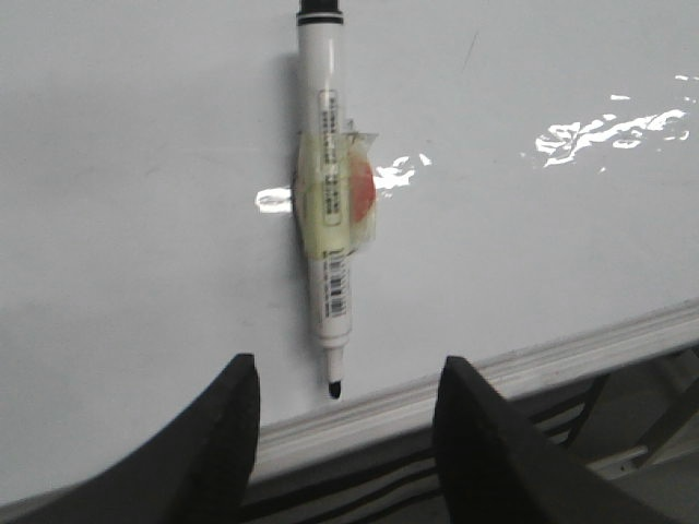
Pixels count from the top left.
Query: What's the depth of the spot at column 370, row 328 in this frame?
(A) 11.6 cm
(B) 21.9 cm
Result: B
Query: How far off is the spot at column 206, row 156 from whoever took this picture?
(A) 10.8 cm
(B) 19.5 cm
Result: B
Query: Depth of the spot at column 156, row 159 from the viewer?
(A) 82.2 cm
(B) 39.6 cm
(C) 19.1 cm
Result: C
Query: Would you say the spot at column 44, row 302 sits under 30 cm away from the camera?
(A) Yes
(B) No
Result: A
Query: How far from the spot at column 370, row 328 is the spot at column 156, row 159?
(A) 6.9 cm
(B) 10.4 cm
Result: B
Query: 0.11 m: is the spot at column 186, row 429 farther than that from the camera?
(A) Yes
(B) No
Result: B
